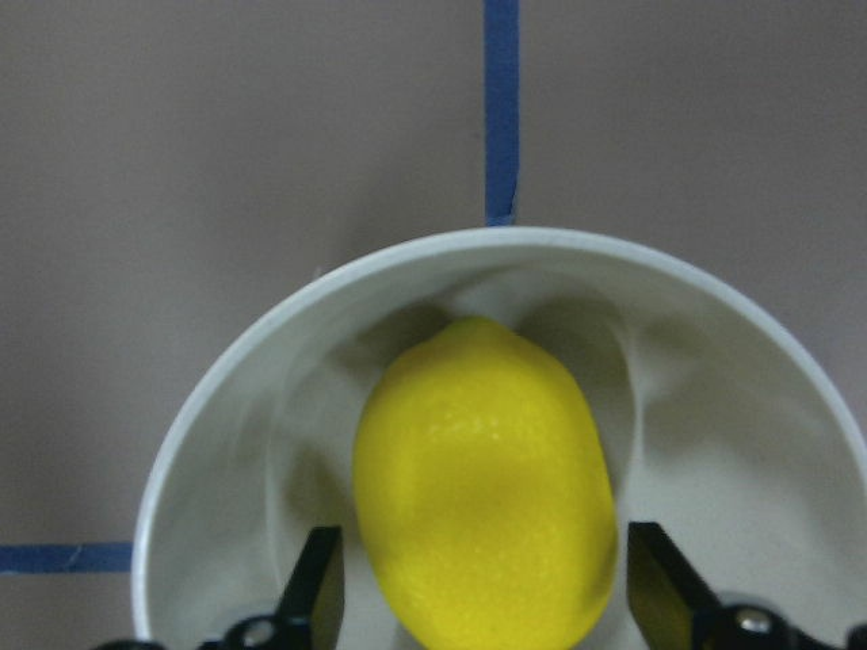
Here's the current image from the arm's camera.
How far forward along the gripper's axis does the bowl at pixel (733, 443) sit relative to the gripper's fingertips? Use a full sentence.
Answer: Counting only the direction the gripper points, the bowl at pixel (733, 443) is ahead of the jaw tips by 1.0 inches.
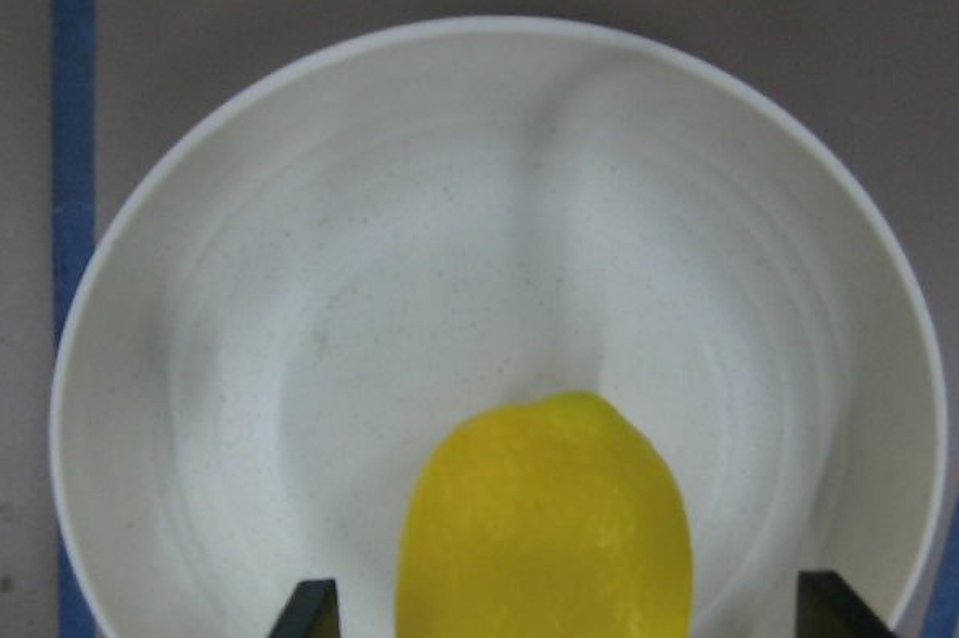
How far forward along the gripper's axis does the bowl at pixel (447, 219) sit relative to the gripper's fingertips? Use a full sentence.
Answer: Counting only the direction the gripper points, the bowl at pixel (447, 219) is ahead of the jaw tips by 1.1 inches.
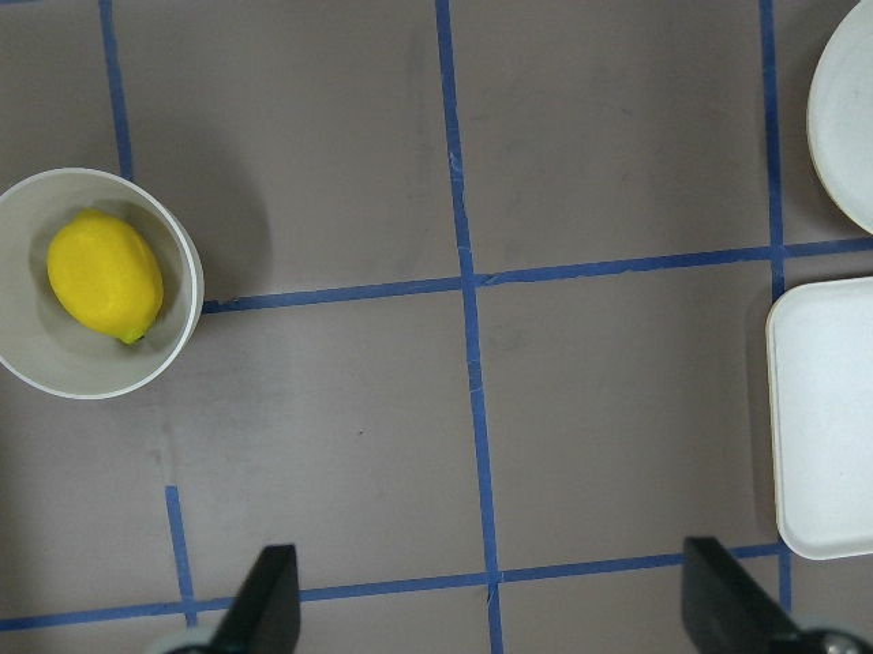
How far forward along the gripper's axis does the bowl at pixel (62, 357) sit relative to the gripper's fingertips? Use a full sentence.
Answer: Counting only the direction the gripper points, the bowl at pixel (62, 357) is ahead of the jaw tips by 11.4 inches.
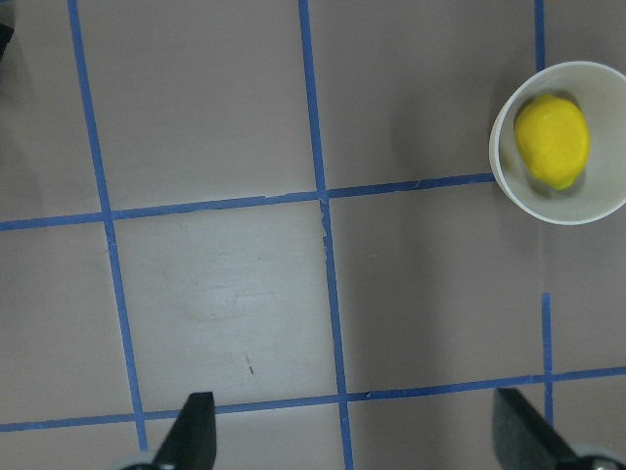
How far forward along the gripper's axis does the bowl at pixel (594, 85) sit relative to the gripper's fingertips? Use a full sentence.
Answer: Counting only the direction the gripper points, the bowl at pixel (594, 85) is ahead of the jaw tips by 11.8 inches.
